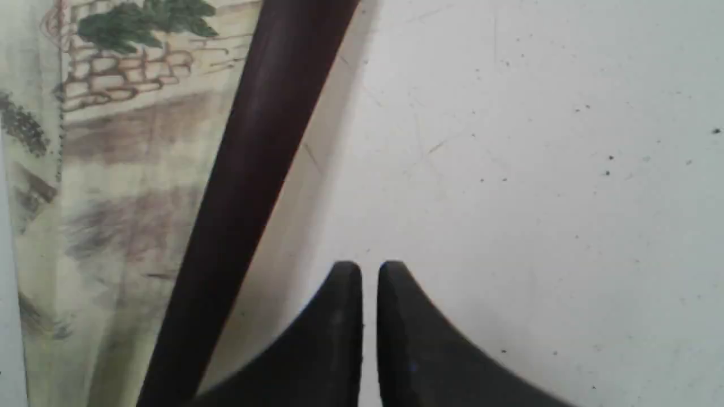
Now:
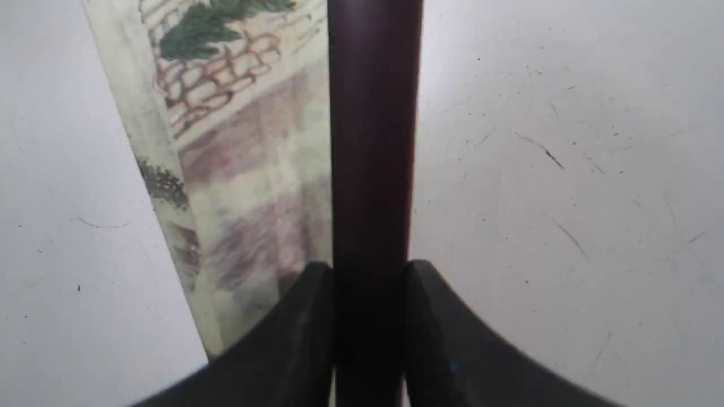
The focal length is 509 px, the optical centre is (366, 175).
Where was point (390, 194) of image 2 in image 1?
moved
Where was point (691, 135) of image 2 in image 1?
[440, 16]
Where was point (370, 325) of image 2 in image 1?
on the gripper
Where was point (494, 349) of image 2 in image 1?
on the gripper
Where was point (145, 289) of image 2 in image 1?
out of view
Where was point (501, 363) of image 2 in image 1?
on the gripper
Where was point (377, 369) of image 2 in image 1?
on the gripper
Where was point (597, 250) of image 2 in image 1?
[327, 160]
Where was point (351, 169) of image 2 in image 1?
moved
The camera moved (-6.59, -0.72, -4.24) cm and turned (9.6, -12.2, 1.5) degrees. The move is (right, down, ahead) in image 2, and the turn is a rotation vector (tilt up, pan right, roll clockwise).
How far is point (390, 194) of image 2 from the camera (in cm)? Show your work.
Match in image 1: it moved, so can't triangulate
Estimated depth ~ 9.8 cm
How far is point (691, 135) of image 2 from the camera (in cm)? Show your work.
Match in image 1: (440, 16)
Lens distortion: small
With the camera's turn undone = (440, 16) rotated by (-9.6, 12.2, -1.5) degrees = (548, 97)
Disparity in x = 548 - 691 = -143 px
Pixels from centre = 548 - 366 = 182 px
Depth = (focal length * move right - pixels from centre * move ahead) / disparity = (509 * (-6.59) - 182 * (-4.24)) / (-143) = (-3354.31 - (-771.68)) / (-143) = -2582.63 / (-143) = 18.1 cm
